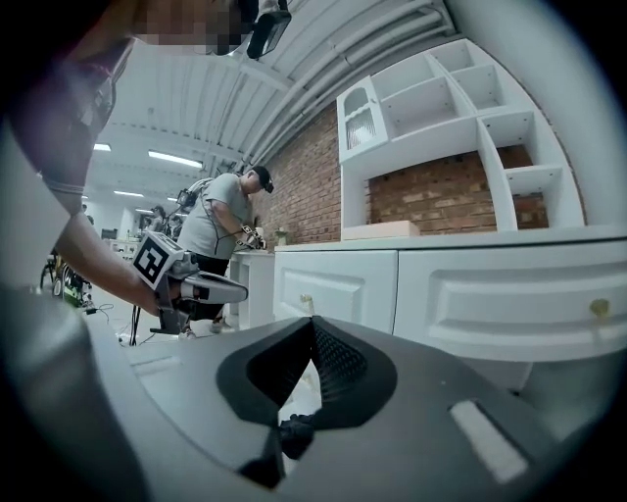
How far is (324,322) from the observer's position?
97mm

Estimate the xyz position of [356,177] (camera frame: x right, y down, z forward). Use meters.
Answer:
(0.277, -0.446, 0.890)

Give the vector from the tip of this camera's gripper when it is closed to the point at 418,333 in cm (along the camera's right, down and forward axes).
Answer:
(15.6, 6.9, 6.1)

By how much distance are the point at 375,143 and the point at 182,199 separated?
4.615ft

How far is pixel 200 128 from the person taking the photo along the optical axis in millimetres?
1936

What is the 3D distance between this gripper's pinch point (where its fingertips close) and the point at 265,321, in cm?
109.3

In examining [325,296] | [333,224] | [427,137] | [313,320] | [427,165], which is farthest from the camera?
[333,224]

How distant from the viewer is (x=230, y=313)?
56.58 inches

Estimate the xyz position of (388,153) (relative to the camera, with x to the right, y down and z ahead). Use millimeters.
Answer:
(391, -487, 652)

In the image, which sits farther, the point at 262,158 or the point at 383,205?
the point at 262,158

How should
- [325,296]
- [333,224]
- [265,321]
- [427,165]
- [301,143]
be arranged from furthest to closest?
[301,143] → [333,224] → [265,321] → [427,165] → [325,296]

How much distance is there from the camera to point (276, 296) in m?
0.472

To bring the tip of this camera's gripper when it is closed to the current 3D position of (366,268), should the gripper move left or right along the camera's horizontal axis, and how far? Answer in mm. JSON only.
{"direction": "right", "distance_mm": 98}

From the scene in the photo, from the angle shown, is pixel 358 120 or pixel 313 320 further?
pixel 358 120

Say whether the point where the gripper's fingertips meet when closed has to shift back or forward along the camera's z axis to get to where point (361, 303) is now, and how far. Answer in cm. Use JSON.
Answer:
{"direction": "forward", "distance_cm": 13.4}

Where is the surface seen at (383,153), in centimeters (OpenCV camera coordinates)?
(36.7, -48.8, 66.0)

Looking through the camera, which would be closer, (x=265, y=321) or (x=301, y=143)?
(x=265, y=321)

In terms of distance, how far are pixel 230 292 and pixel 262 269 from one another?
85.7 centimetres

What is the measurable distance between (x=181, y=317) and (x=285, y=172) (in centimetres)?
218.1

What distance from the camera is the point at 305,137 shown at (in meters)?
1.709

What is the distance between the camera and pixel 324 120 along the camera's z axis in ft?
4.730

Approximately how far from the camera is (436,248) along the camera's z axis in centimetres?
17.0

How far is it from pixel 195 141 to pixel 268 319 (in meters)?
3.547

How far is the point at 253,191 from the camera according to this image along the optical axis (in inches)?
48.95

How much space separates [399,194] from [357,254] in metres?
0.803

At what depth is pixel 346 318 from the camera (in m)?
0.259

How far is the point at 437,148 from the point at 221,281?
0.985 m
